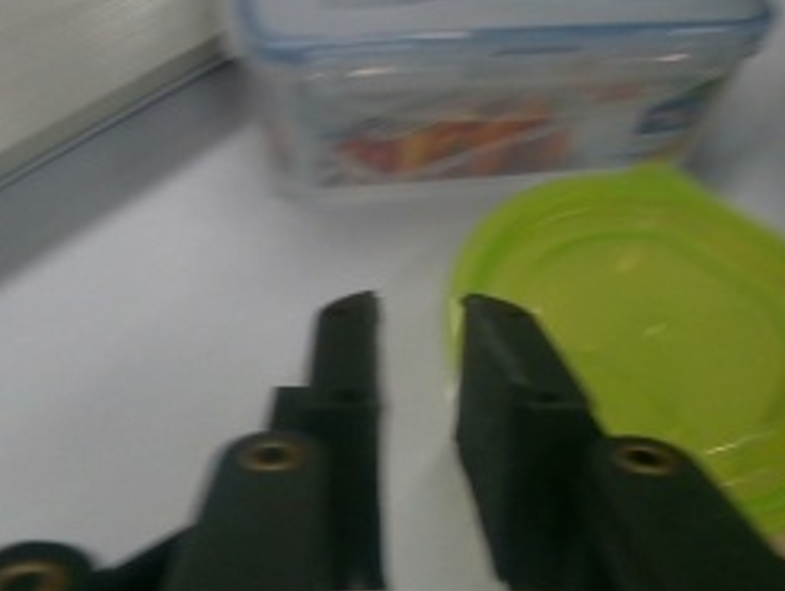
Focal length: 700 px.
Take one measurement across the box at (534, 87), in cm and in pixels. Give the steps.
Actual size ≈ 17.1 cm
Edges: (256, 87), (719, 87)
Size in the image = 719 - 256 = 463 px
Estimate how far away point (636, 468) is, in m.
0.076
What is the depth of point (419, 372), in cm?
22.8
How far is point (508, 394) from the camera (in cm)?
8.8
